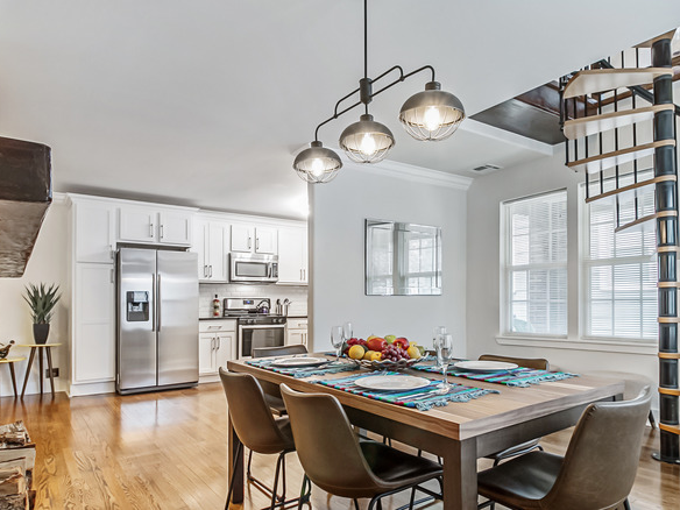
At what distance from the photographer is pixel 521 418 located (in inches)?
59.9

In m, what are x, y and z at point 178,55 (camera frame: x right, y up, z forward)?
(-0.83, 1.03, 2.66)

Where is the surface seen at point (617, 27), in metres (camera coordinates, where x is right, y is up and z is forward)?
(1.31, 1.07, 2.29)

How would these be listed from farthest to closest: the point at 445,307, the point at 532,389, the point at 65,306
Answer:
the point at 65,306 → the point at 445,307 → the point at 532,389

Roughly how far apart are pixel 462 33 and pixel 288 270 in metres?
5.28

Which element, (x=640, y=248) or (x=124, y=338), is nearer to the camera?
(x=640, y=248)

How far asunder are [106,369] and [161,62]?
13.6ft

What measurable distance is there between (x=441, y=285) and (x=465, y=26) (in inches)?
123

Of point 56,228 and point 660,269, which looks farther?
point 56,228

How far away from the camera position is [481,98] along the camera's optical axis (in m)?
3.12

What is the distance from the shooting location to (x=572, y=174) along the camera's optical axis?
4335 mm

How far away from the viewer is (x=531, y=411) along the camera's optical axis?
60.8 inches

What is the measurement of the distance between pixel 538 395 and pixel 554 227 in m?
3.21

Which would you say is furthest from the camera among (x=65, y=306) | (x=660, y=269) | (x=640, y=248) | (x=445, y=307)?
(x=65, y=306)

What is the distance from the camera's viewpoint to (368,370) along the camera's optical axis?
7.43 ft

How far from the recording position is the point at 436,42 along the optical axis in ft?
8.11

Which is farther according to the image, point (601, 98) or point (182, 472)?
point (601, 98)

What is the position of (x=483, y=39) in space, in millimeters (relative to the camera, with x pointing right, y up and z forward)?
(706, 1058, 2425)

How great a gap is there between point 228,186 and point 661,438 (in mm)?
4489

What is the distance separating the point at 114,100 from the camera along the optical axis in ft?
10.6

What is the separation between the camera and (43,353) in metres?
5.83

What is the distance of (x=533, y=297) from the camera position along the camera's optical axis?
4692mm

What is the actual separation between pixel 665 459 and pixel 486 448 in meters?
2.29
